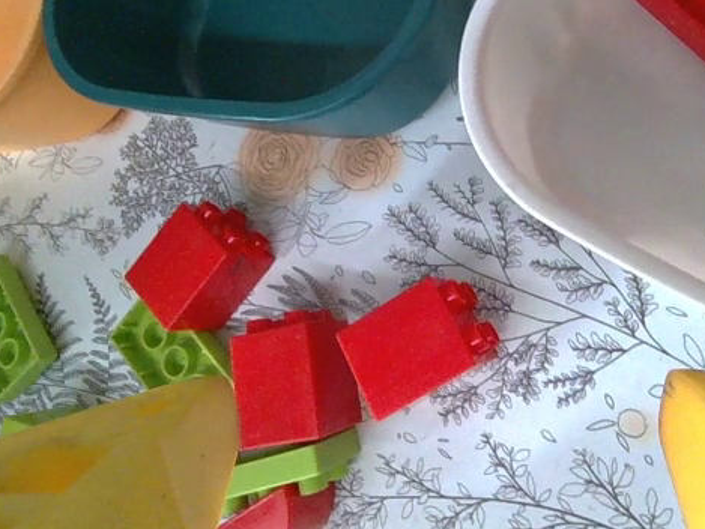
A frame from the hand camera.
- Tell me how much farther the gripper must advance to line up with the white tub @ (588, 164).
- 12.1 centimeters
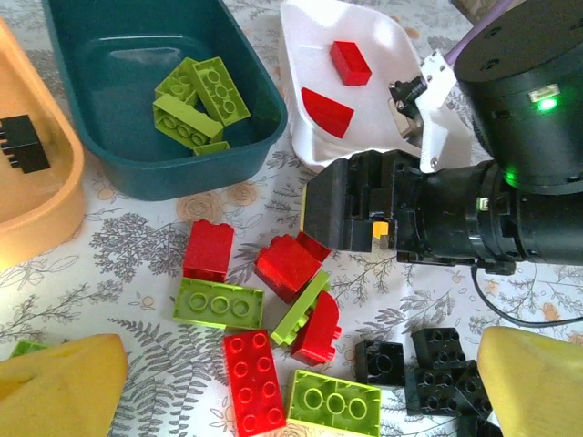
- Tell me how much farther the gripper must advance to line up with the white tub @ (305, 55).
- 43.9 centimeters
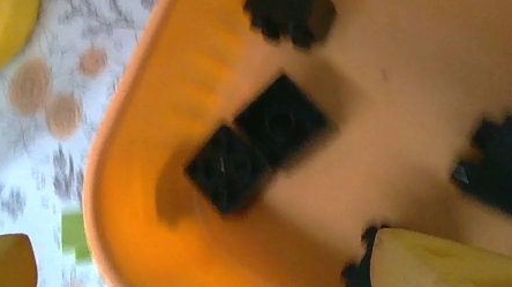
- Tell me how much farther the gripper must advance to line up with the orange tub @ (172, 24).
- 11.1 centimeters
